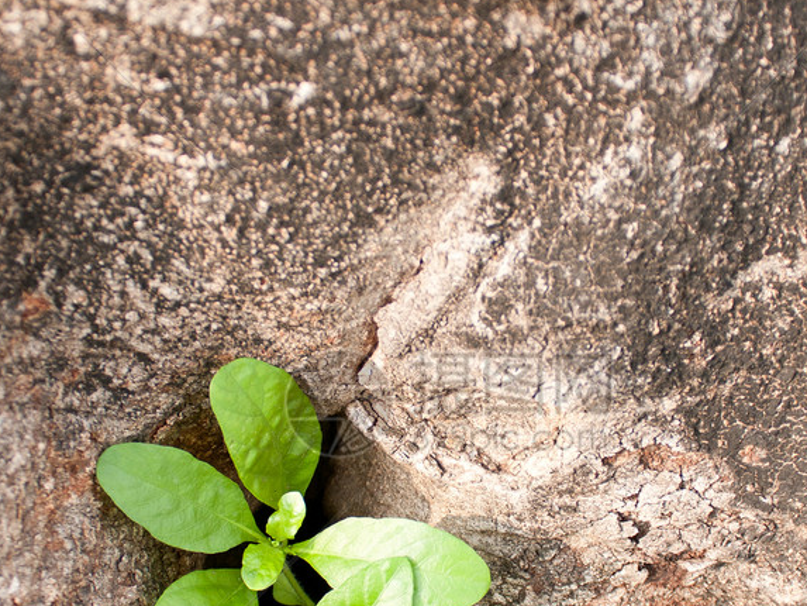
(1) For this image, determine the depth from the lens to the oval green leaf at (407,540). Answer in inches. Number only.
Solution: 13.2
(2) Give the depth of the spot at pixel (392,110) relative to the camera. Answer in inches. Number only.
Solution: 11.8
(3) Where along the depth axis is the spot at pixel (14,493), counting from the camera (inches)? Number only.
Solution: 12.4
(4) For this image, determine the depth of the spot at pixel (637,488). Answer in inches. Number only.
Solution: 13.8
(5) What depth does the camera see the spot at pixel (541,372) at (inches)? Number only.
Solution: 13.0
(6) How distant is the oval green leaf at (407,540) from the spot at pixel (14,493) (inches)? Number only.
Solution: 3.9
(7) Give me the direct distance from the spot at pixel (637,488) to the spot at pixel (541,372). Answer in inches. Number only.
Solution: 1.8
